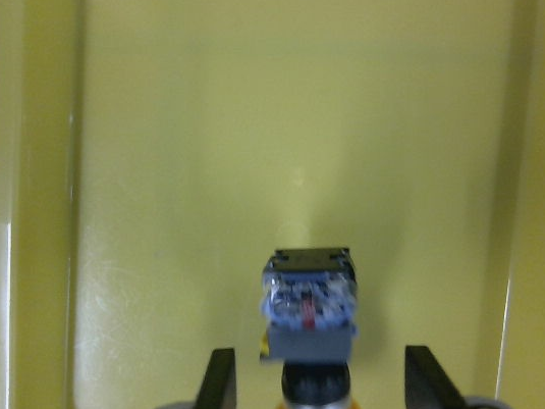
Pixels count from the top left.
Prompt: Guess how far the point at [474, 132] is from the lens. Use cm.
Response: The point at [474, 132] sits about 22.5cm away.

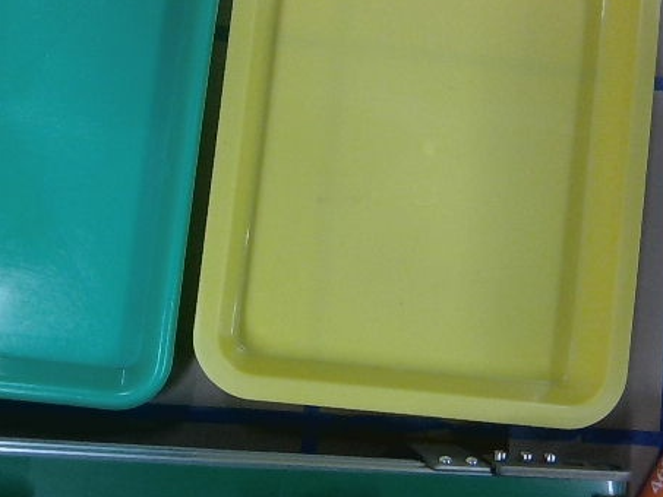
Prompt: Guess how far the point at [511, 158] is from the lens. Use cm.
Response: The point at [511, 158] sits about 44.3cm away.

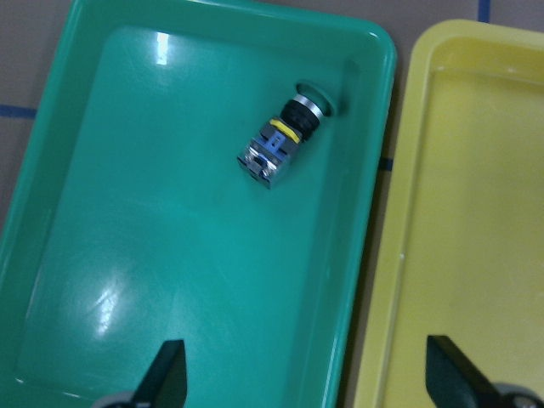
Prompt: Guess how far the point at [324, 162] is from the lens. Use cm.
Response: The point at [324, 162] sits about 30.4cm away.

